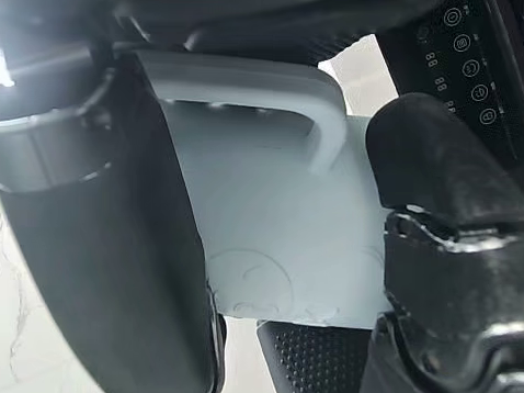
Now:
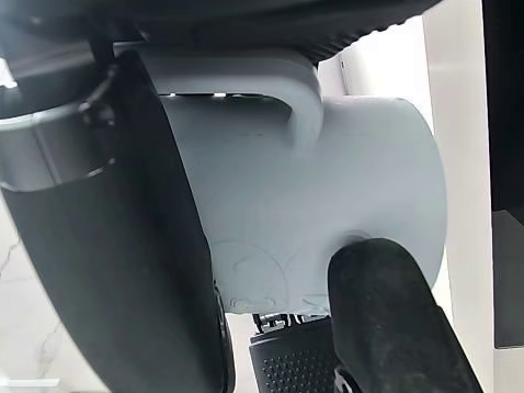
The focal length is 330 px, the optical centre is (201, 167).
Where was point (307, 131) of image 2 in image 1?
moved
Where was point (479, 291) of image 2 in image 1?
hidden
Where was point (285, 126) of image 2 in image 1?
moved
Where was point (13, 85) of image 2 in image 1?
on the gripper
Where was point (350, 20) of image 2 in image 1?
on the gripper
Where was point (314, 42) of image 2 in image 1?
on the gripper
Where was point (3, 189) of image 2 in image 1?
on the gripper
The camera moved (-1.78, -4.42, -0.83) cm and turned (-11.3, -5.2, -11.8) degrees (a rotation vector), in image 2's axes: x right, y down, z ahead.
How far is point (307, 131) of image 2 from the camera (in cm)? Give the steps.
Same point in image 1: it moved, so can't triangulate
Depth by eye ≈ 8.1 cm
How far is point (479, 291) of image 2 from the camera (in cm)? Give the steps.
Same point in image 1: hidden, so can't triangulate
Depth by eye ≈ 28.0 cm
